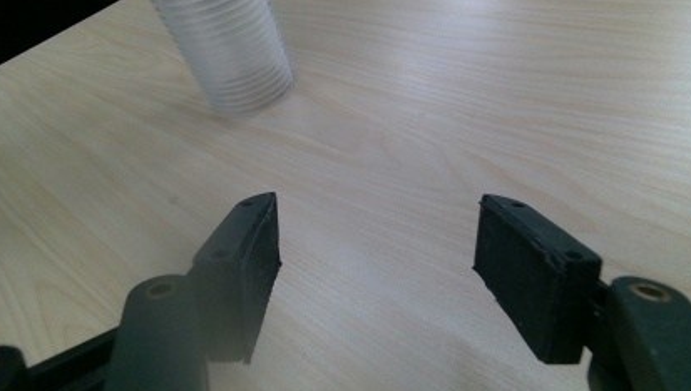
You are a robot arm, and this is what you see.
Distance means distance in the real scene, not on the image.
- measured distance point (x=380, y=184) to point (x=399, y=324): 77 mm
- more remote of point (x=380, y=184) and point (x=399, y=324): point (x=380, y=184)
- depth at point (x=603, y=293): 71 mm
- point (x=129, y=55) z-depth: 374 mm
